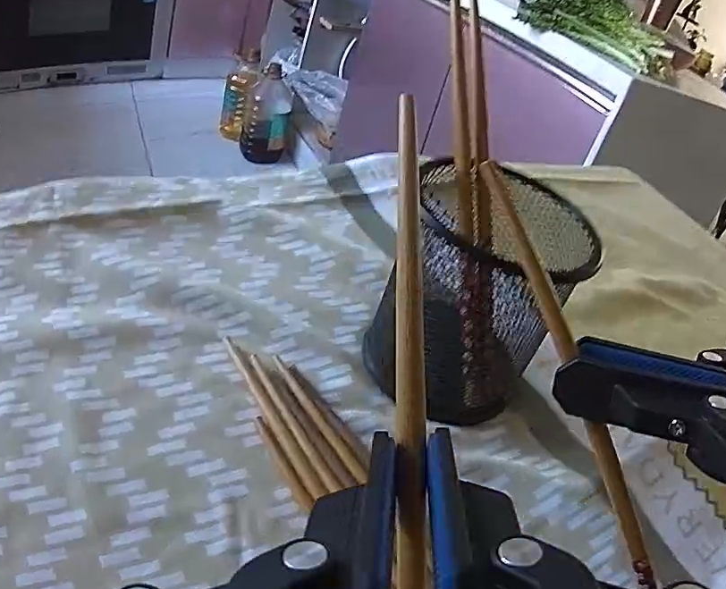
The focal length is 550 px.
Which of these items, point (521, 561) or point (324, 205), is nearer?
point (521, 561)

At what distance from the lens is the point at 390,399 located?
10.17 inches

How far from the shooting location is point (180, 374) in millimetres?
240

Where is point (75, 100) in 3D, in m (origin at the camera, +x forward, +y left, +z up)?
(1.927, 1.183, 0.786)

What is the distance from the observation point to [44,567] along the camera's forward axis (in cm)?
15.6

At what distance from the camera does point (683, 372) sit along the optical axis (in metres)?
0.143

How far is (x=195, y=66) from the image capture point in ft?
7.407

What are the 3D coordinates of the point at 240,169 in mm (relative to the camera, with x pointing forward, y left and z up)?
(1792, 416, 420)

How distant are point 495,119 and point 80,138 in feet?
4.846

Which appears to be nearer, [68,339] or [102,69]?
[68,339]

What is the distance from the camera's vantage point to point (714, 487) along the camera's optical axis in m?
0.252

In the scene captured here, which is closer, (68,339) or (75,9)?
(68,339)

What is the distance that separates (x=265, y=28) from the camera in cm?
206.5

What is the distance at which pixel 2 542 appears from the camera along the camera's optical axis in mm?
156

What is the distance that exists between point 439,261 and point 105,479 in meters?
0.158

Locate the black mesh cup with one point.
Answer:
[475,310]

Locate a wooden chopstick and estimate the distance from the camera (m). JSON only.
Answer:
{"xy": [408, 265], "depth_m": 0.157}

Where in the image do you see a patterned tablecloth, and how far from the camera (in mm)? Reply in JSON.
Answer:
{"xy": [72, 310], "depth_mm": 248}

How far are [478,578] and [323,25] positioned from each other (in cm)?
183.1

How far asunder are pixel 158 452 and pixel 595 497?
7.75 inches
